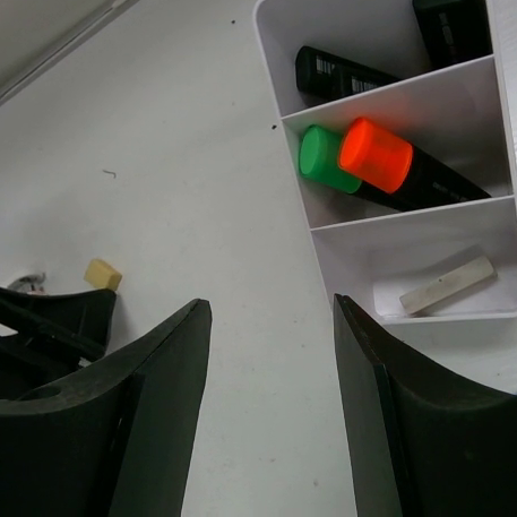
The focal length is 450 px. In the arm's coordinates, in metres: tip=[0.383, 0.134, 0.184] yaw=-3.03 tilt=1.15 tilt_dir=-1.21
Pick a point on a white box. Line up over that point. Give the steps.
White box: pixel (377, 251)
Spot straight below the gripper: (397, 322)
Error right in the image ≈ -0.009 m
Error up in the image ≈ 0.045 m
Image right, in the arm's axes = (cos(yaw), sin(yaw)) = (cos(-3.03), sin(-3.03)) = (-0.994, -0.111)
Image up, in the arm's axes = (-sin(yaw), cos(yaw)) = (0.111, -0.994)
Move = error right × image right + error up × image up = -0.009 × (-0.994, -0.111) + 0.045 × (0.111, -0.994) = (0.014, -0.044) m
Target = tip + move = (0.383, 0.134) + (0.014, -0.044) = (0.397, 0.090) m
Distance to move = √(0.014² + (-0.044)²) = 0.046 m
Lined up before moving (within 0.02 m)? 0.046 ≥ 0.02, so no
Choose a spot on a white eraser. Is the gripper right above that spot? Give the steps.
White eraser: pixel (480, 268)
Spot straight below the gripper: (397, 322)
Error right in the image ≈ 0.051 m
Error up in the image ≈ 0.026 m
Image right, in the arm's axes = (cos(yaw), sin(yaw)) = (cos(-3.03), sin(-3.03)) = (-0.994, -0.111)
Image up, in the arm's axes = (-sin(yaw), cos(yaw)) = (0.111, -0.994)
Move = error right × image right + error up × image up = 0.051 × (-0.994, -0.111) + 0.026 × (0.111, -0.994) = (-0.048, -0.032) m
Target = tip + move = (0.383, 0.134) + (-0.048, -0.032) = (0.335, 0.102) m
Distance to move = √((-0.048)² + (-0.032)²) = 0.058 m
Lined up (within 0.02 m)? 0.058 ≥ 0.02, so no
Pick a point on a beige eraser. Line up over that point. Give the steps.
Beige eraser: pixel (102, 276)
Spot straight below the gripper: (397, 322)
Error right in the image ≈ -0.265 m
Error up in the image ≈ 0.050 m
Image right, in the arm's axes = (cos(yaw), sin(yaw)) = (cos(-3.03), sin(-3.03)) = (-0.994, -0.111)
Image up, in the arm's axes = (-sin(yaw), cos(yaw)) = (0.111, -0.994)
Move = error right × image right + error up × image up = -0.265 × (-0.994, -0.111) + 0.050 × (0.111, -0.994) = (0.269, -0.020) m
Target = tip + move = (0.383, 0.134) + (0.269, -0.020) = (0.652, 0.114) m
Distance to move = √(0.269² + (-0.020)²) = 0.270 m
Lined up before moving (within 0.02 m)? 0.270 ≥ 0.02, so no
